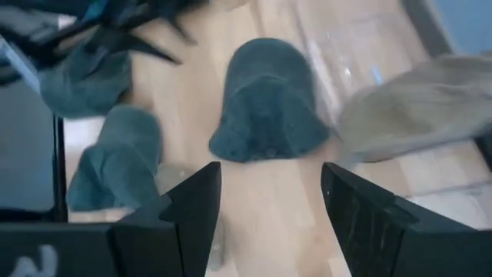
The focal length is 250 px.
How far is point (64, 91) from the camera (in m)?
0.502
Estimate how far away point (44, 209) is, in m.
0.511
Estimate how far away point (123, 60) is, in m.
0.522
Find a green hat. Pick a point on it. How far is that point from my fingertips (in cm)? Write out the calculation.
Where the fingertips would meet: at (269, 181), depth ≈ 10.9 cm
Green hat: at (272, 128), depth ≈ 40.6 cm
Forward = object depth - fingertip depth = 40.6 - 10.9 = 29.7 cm
Right of the fingertips ≈ 3.4 cm
Down from the fingertips ≈ -3.6 cm
Straight-line distance = sqrt(forward^2 + right^2 + down^2) = sqrt(29.7^2 + 3.4^2 + (-3.6)^2) = 30.1 cm
